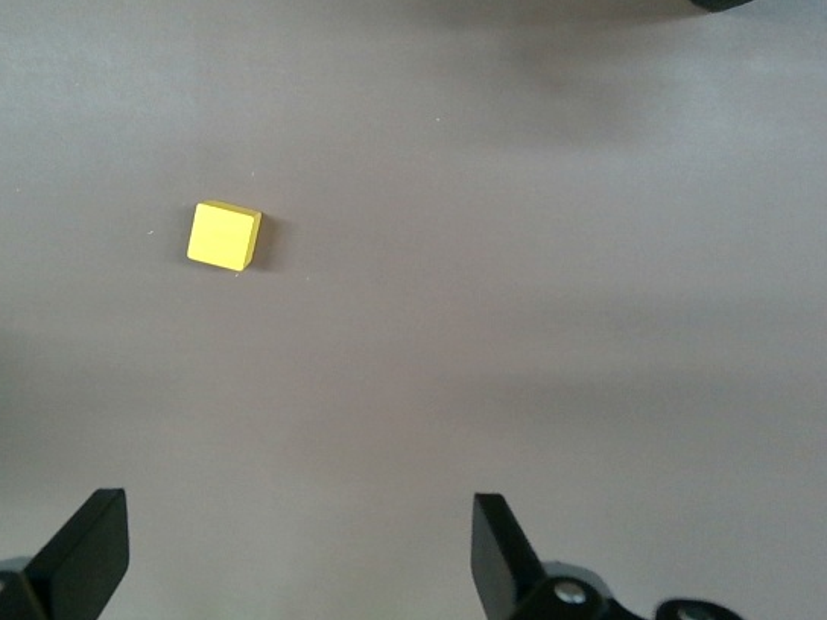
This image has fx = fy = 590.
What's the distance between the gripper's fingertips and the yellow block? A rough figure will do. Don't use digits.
Fifteen inches
